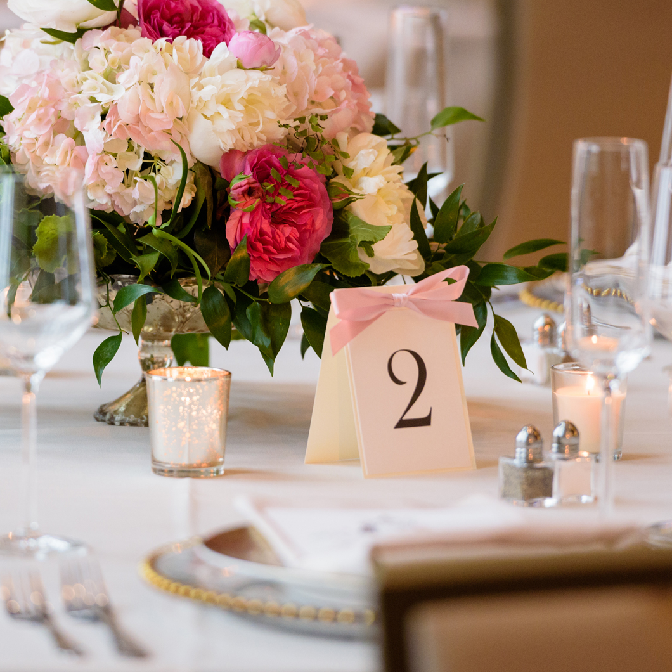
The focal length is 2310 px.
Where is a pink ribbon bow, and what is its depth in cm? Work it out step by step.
Position in the image: (405, 298)
Edge pixels: (338, 316), (461, 292)
Span in pixels = sqrt((461 - 338)^2 + (316 - 292)^2) = 125 px
True span: about 8.5 cm
Depth = focal length * true span / span in pixels = 2310 * 8.5 / 125 = 157.1 cm
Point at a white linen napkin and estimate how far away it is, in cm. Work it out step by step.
Position in the image: (413, 530)
Edge pixels: (238, 511), (633, 523)
Span in pixels = sqrt((633 - 238)^2 + (523 - 511)^2) = 395 px
True span: about 21.8 cm
Depth = focal length * true span / span in pixels = 2310 * 21.8 / 395 = 127.5 cm
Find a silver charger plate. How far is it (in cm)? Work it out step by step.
Position in the image: (263, 585)
Edge pixels: (151, 555), (374, 615)
Span in pixels = sqrt((374 - 151)^2 + (615 - 555)^2) = 231 px
True span: about 12.5 cm
Depth = focal length * true span / span in pixels = 2310 * 12.5 / 231 = 125.0 cm
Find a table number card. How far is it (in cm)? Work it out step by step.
Position in the image: (395, 381)
Edge pixels: (377, 475), (410, 284)
Span in pixels = sqrt((410 - 377)^2 + (475 - 284)^2) = 194 px
True span: about 13.1 cm
Depth = focal length * true span / span in pixels = 2310 * 13.1 / 194 = 156.0 cm
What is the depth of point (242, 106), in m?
1.569
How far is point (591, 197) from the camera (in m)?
1.476
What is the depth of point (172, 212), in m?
1.585
